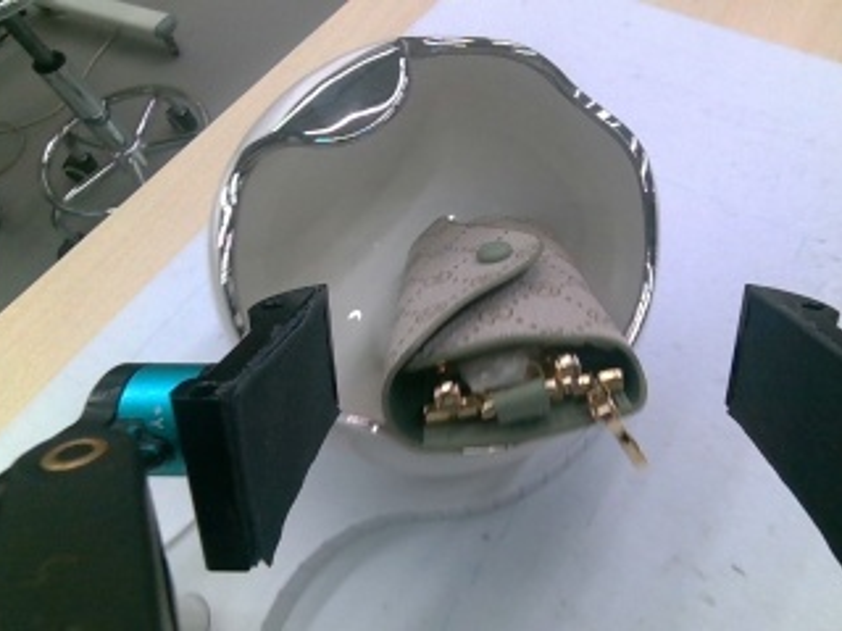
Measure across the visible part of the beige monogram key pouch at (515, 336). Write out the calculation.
Real size ≈ 5.6 cm
Edge pixels: (394, 329), (625, 343)
Size in the image = √((625 - 394)² + (343 - 329)²) = 231 px
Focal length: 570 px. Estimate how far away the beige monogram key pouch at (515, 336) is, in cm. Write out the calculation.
Depth = focal length × real size / size in the image = 570 × 5.6 / 231 = 13.8 cm
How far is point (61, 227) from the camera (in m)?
1.054
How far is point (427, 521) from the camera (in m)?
0.210
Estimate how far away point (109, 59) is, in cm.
135.6
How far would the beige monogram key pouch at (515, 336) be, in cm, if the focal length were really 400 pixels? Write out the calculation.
Depth = focal length × real size / size in the image = 400 × 5.6 / 231 = 9.7 cm
